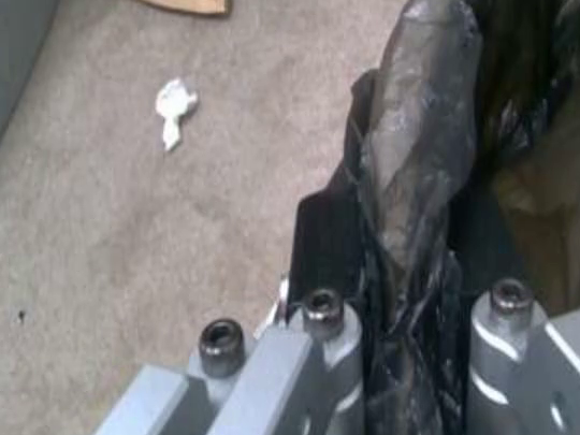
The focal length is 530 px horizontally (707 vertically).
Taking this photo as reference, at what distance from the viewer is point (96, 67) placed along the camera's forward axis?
2.661 ft

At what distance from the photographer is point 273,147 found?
0.674 meters

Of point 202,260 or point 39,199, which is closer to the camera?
point 202,260

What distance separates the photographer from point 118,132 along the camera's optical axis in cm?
74.3

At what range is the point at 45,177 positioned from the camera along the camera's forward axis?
735 millimetres

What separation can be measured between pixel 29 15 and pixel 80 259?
0.348 metres

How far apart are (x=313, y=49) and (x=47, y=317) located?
413mm

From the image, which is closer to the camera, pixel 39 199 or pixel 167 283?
pixel 167 283

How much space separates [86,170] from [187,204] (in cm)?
15.9

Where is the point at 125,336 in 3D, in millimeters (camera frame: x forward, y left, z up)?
(602, 177, -96)

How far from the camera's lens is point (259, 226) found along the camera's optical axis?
623 millimetres

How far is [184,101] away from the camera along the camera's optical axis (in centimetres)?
72.9

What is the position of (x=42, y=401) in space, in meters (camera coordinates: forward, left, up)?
(0.590, 0.256, -0.142)

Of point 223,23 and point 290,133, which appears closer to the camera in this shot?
point 290,133

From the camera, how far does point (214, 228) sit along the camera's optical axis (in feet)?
2.098

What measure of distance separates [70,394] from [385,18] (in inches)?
20.57

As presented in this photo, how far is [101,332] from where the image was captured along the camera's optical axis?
24.05 inches

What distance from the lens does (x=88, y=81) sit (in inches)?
31.48

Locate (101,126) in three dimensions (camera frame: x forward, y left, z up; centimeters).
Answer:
(75.4, 25.8, 9.5)

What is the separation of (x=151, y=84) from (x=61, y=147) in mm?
135

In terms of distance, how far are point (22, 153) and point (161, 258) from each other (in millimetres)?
274
